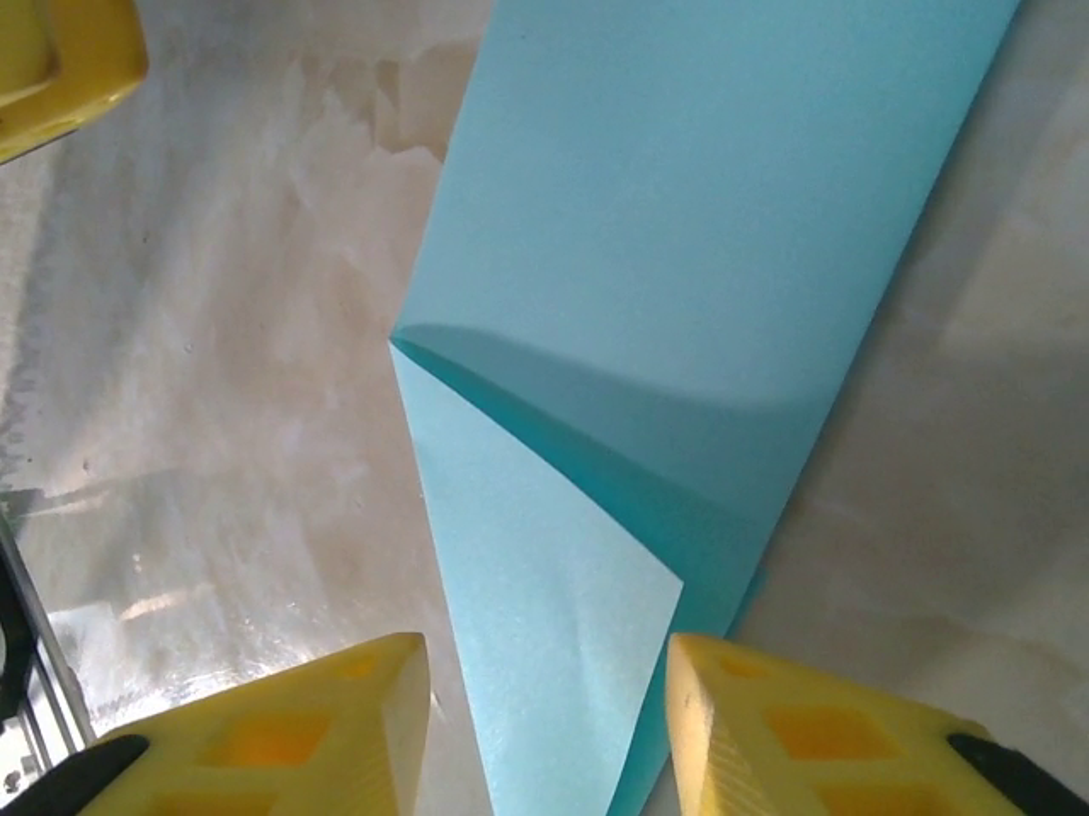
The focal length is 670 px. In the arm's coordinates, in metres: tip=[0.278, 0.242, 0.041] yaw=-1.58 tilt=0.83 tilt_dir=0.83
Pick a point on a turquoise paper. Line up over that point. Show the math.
Turquoise paper: at (686, 186)
Where the gripper would land: (650, 628)
Offset right in the image ≈ 0.009 m
Offset up in the image ≈ 0.075 m
Image right, in the arm's axes = (cos(yaw), sin(yaw)) = (cos(-1.58), sin(-1.58)) = (-0.009, -1.000)
Image up, in the arm's axes = (-sin(yaw), cos(yaw)) = (1.000, -0.009)
Move = offset right × image right + offset up × image up = 0.009 × (-0.009, -1.000) + 0.075 × (1.000, -0.009) = (0.075, -0.010) m
Target = tip + move = (0.278, 0.242) + (0.075, -0.010) = (0.353, 0.232) m
Length of the move = √(0.075² + (-0.010)²) = 0.076 m
Lined up before the move (within 0.02 m)? 0.076 ≥ 0.02, so no
